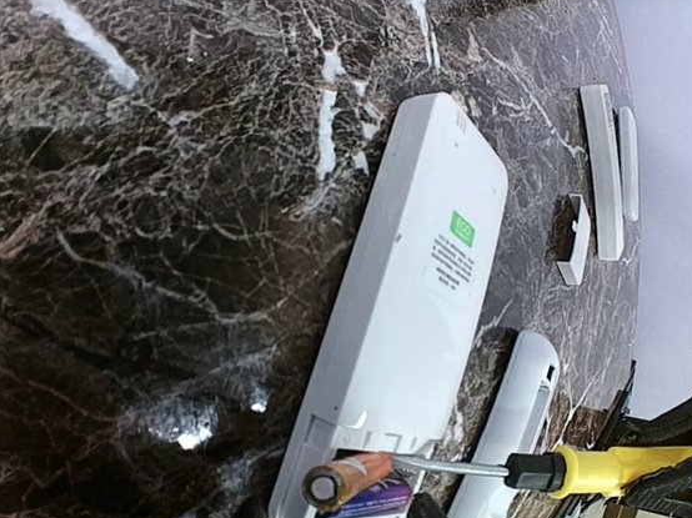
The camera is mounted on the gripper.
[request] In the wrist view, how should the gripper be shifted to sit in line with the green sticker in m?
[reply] Needs 0.038 m right and 0.052 m up to point at the green sticker.
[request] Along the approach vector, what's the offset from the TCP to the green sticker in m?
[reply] The green sticker: 0.061 m.
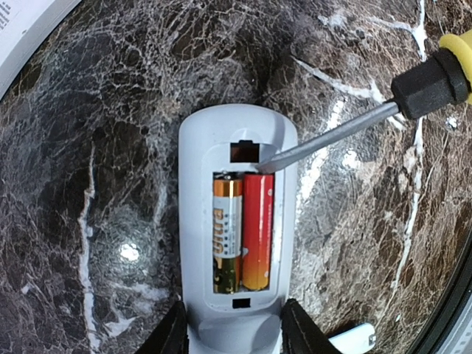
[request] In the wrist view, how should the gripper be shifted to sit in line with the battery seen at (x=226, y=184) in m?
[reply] Needs 0.003 m left and 0.052 m up to point at the battery seen at (x=226, y=184).
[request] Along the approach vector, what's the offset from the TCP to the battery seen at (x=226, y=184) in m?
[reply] The battery seen at (x=226, y=184): 0.011 m.
